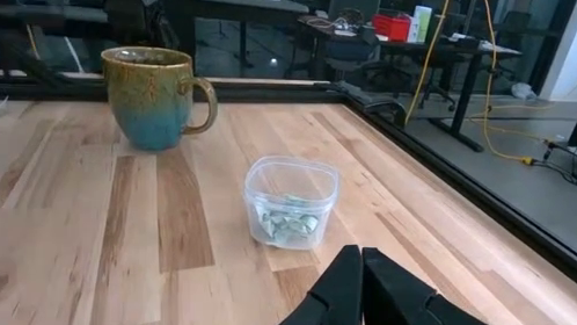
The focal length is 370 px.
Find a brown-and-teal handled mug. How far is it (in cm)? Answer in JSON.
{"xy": [150, 77], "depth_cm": 41.7}
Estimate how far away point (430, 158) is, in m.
0.561
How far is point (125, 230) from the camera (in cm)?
34.0
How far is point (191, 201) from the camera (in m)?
0.395
